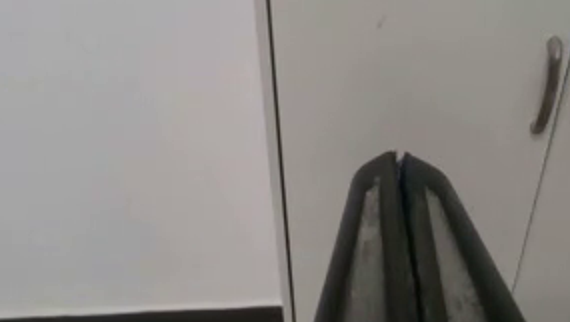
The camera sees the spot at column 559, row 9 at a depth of 533 mm.
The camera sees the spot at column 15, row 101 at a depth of 931 mm.
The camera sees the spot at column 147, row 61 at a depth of 892 mm.
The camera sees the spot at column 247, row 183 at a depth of 1017 mm.
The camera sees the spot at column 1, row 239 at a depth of 1086 mm.
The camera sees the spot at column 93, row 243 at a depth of 1093 mm.
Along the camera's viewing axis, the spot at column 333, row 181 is 630 mm out.
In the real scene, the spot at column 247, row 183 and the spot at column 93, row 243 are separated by 282 mm, point to point.
